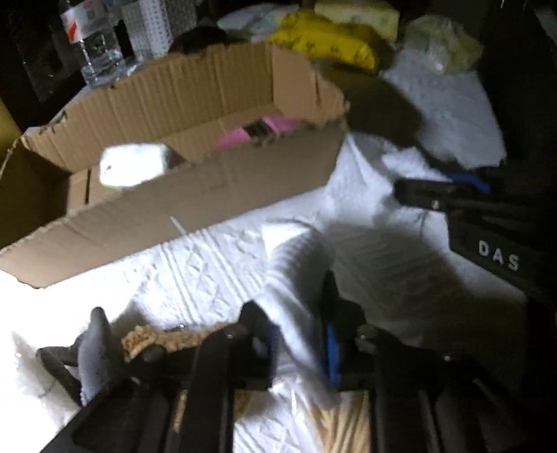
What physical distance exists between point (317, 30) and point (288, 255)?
283mm

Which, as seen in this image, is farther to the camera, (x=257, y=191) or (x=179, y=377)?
(x=257, y=191)

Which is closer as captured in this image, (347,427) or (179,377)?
(179,377)

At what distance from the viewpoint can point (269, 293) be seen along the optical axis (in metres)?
0.10

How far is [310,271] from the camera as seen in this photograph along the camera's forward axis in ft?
0.35

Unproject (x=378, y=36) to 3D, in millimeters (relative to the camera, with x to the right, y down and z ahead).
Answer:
(133, -260, 288)

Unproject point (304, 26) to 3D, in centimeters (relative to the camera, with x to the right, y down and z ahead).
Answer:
(2.6, -23.7, 25.9)

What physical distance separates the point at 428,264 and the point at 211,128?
20.6 centimetres

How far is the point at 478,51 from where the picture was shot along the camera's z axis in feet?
0.91

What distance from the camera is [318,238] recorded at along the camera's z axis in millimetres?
118

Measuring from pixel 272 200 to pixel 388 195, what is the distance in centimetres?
7.6

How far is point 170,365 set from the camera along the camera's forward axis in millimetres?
74

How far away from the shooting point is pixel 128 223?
135 millimetres

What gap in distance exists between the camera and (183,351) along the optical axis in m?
0.08

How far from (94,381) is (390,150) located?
0.22 m

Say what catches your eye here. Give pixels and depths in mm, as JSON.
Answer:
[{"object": "cloth", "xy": [297, 280], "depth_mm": 100}, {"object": "white roll", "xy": [132, 165], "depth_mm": 124}, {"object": "open cardboard box", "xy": [168, 200], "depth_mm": 134}]

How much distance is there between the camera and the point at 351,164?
163 millimetres

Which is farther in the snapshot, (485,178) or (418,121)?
(418,121)
